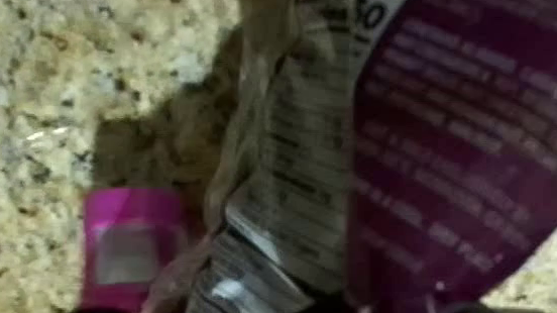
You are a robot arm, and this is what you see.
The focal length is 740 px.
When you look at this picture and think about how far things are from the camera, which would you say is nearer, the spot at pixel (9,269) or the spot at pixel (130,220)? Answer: the spot at pixel (130,220)
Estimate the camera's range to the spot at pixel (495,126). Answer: 0.144 m
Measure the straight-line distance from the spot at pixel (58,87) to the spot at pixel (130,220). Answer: 0.069 m
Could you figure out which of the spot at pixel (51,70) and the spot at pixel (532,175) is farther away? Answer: the spot at pixel (51,70)
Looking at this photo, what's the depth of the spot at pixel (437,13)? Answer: 0.154 m
